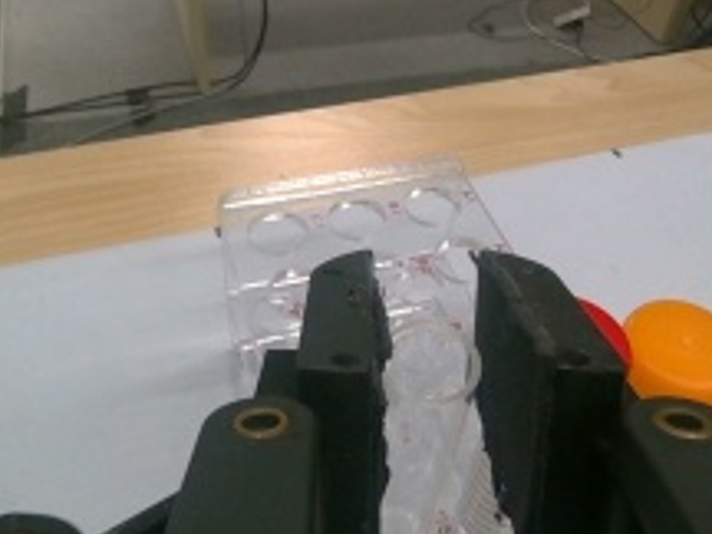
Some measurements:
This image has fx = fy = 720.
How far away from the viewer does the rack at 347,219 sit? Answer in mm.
216 mm

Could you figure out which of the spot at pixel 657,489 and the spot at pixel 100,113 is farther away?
the spot at pixel 100,113

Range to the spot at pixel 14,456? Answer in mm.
230 mm

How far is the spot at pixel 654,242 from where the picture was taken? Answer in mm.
316 mm

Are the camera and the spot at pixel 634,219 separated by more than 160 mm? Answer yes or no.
yes

